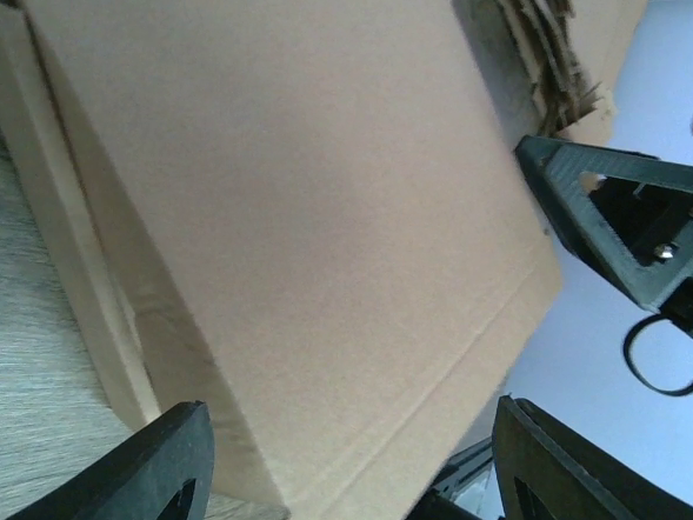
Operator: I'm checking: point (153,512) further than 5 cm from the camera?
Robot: yes
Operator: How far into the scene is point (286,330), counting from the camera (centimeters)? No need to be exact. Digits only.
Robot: 12
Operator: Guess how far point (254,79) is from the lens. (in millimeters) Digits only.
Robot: 134
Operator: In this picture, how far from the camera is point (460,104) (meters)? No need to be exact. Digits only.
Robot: 0.21
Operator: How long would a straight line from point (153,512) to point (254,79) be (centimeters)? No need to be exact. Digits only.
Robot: 11
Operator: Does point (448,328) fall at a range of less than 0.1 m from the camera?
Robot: no
